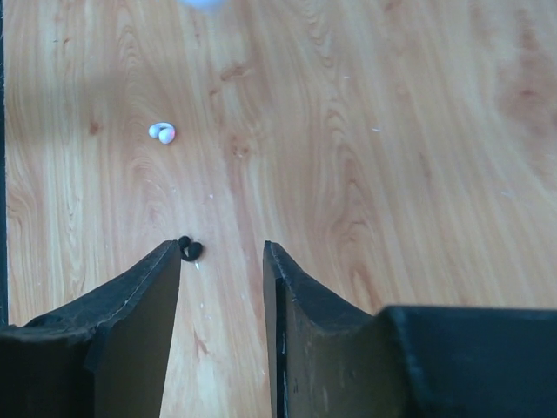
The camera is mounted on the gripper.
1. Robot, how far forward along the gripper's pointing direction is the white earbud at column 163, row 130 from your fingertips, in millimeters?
241
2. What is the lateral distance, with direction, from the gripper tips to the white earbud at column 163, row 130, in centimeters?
left 7.0
